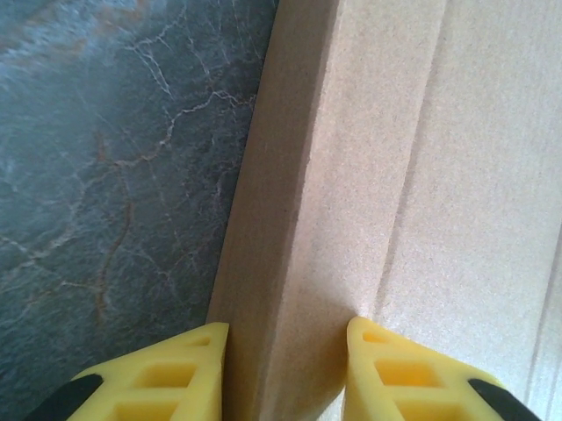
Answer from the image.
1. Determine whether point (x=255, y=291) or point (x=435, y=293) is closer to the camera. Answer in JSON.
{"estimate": "point (x=255, y=291)"}
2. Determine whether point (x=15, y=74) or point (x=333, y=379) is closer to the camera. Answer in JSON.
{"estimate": "point (x=15, y=74)"}
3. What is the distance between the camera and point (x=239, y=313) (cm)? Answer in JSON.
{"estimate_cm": 8.1}
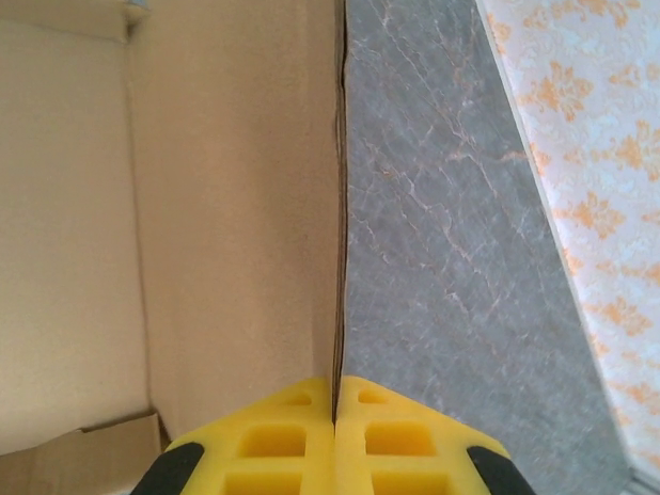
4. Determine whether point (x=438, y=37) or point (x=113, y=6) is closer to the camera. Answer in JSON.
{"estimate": "point (x=113, y=6)"}
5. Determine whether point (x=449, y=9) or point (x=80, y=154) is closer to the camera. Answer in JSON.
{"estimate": "point (x=80, y=154)"}
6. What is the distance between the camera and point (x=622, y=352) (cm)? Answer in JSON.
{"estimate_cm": 54.0}
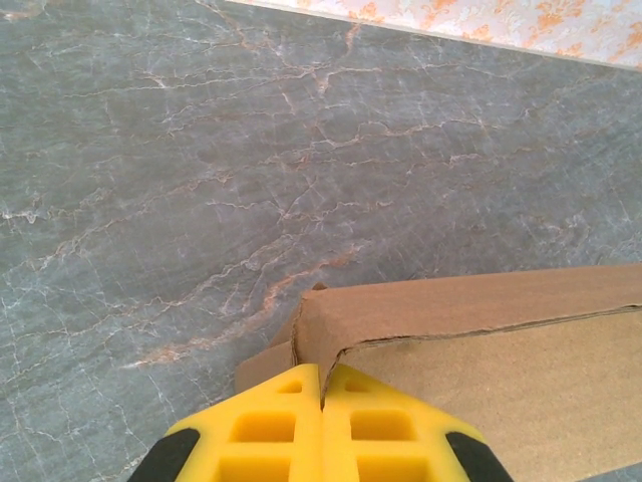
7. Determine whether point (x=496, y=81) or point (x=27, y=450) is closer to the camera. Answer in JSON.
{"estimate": "point (x=27, y=450)"}
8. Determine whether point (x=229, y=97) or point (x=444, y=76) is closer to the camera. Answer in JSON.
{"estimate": "point (x=229, y=97)"}
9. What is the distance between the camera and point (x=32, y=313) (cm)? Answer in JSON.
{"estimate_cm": 23.5}
